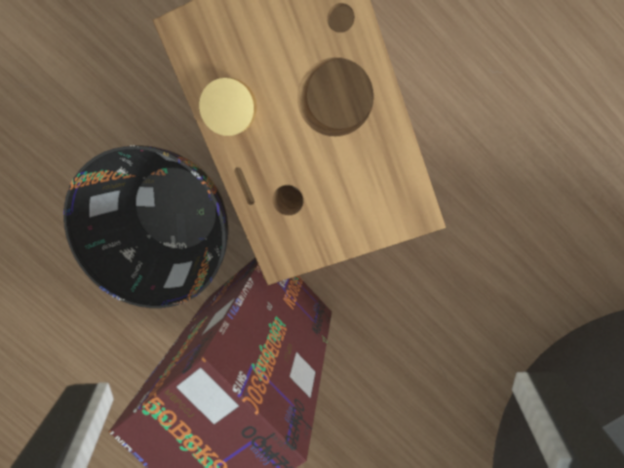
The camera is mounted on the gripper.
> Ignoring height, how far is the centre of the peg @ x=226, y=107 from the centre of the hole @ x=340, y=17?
0.065 meters
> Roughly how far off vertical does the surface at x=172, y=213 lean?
90 deg
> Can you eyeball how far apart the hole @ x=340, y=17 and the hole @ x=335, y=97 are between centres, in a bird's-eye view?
0.034 meters
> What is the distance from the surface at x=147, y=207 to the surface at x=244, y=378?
0.159 meters
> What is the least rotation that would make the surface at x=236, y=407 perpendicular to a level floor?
90 deg
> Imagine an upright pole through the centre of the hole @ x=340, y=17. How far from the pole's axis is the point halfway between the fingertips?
0.091 meters
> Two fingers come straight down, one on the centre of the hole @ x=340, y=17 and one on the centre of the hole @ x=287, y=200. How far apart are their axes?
0.088 meters
